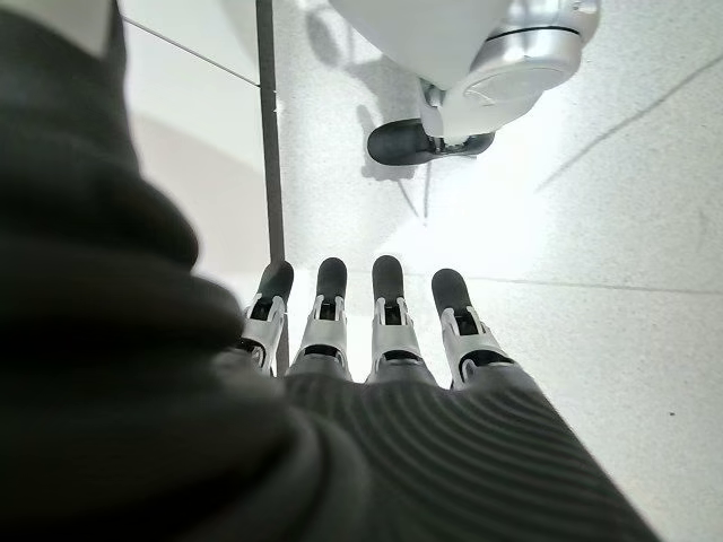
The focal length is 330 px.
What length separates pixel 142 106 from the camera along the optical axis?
0.985ft

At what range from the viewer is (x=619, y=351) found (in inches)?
18.25

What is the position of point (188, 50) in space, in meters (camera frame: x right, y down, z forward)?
(-0.150, -0.232, 0.347)

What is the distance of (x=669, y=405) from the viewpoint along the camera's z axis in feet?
1.501

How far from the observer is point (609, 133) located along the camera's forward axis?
0.420m

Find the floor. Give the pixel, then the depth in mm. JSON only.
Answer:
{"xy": [589, 227], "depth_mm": 447}

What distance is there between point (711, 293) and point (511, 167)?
11.90 inches

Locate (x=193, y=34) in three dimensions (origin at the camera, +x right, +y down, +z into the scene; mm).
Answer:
(-145, -250, 348)

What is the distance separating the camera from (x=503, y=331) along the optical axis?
0.505 m

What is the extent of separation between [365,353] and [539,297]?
0.286 m

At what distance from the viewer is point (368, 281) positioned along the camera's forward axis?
0.563 meters

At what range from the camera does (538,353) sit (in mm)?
496

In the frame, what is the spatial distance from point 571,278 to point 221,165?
48.7 centimetres

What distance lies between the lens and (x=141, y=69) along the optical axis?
0.971 feet

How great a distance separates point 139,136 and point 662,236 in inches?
24.24
